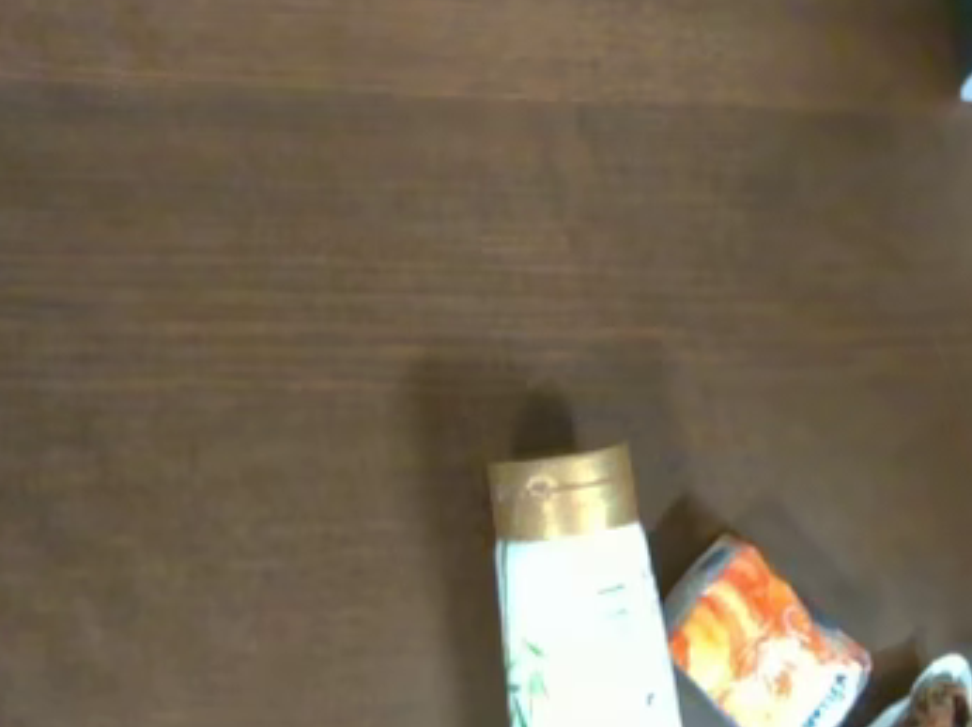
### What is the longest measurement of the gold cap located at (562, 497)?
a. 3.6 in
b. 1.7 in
b

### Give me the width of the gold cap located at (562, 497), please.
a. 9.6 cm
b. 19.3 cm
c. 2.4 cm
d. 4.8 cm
c

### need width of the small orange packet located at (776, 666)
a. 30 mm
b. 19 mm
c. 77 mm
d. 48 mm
d

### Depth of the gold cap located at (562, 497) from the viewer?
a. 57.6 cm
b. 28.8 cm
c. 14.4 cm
b

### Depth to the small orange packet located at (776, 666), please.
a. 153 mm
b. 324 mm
b

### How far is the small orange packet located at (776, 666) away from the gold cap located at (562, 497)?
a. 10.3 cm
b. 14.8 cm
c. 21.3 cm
a

